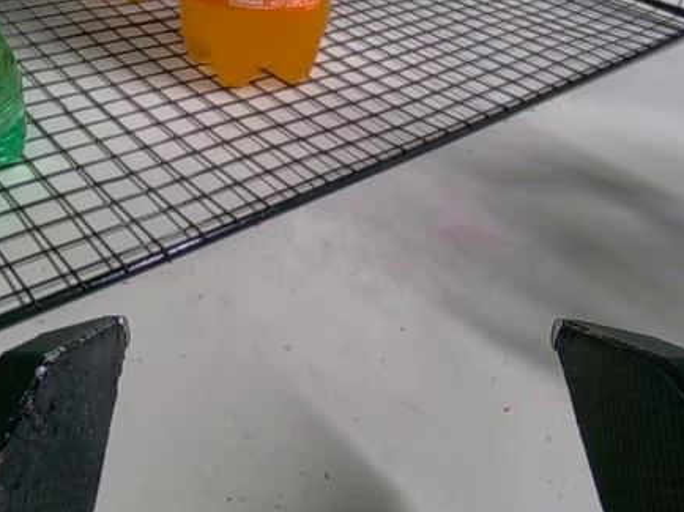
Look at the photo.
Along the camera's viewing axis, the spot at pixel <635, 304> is 190 mm out.
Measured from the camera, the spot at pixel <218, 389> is 145 mm away.
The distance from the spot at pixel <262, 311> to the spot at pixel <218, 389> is 29 mm.
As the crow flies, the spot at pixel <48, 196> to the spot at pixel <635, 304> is 184 mm.
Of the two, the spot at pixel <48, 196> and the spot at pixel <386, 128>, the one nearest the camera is the spot at pixel <48, 196>.
